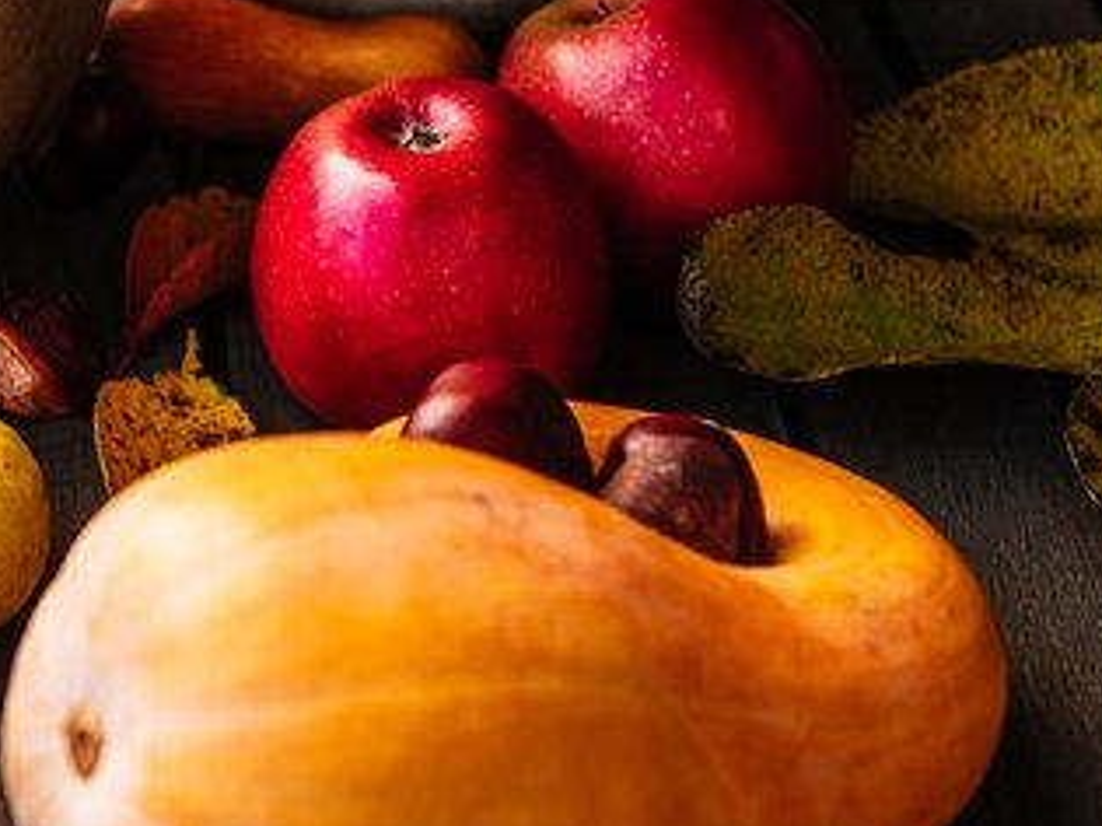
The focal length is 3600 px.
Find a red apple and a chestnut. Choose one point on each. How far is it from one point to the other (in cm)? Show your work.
Red apple: pixel (425, 250), depth: about 79.7 cm
Chestnut: pixel (505, 418), depth: about 69.8 cm
Difference across the image: about 3.5 cm
Depth difference = 79.7 - 69.8 = 9.9 cm
Distance = sqrt(difference across the image^2 + depth difference^2) = sqrt(3.5^2 + 9.9^2) = 10.5 cm
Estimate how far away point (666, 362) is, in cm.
85.4
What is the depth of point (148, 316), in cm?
85.4
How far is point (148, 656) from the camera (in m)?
0.64
